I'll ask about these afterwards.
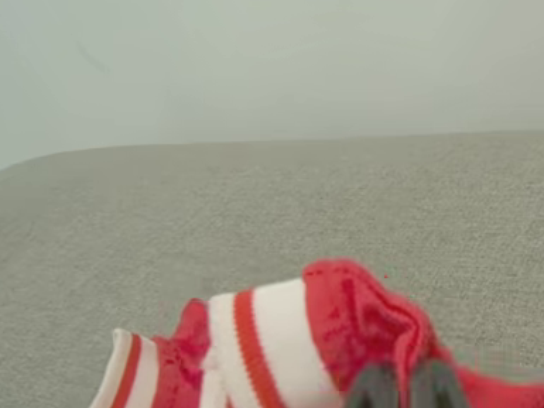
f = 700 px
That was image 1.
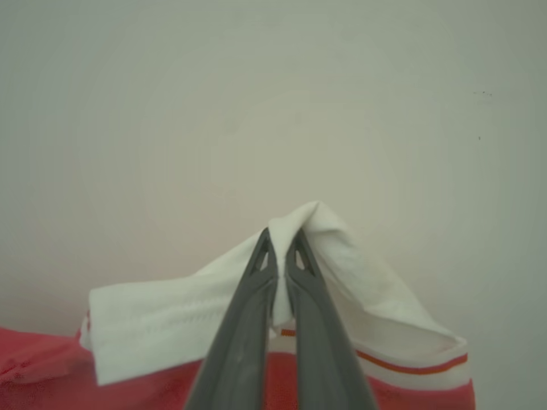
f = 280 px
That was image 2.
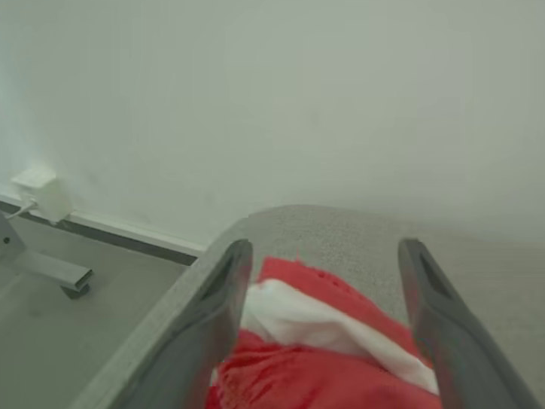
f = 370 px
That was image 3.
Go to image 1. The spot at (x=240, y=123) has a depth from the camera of 70 cm.
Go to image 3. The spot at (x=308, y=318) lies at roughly 11 cm from the camera.
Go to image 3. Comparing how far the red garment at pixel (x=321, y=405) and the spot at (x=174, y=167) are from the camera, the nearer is the red garment at pixel (x=321, y=405).
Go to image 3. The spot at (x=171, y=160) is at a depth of 58 cm.
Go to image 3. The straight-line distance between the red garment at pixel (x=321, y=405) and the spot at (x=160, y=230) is 63 cm.
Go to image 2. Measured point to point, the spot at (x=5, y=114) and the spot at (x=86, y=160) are 8 cm apart.
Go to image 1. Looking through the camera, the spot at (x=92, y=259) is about 40 cm away.
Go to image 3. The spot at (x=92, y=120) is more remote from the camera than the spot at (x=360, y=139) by 18 cm.
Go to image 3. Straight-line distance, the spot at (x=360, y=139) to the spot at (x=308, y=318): 35 cm.
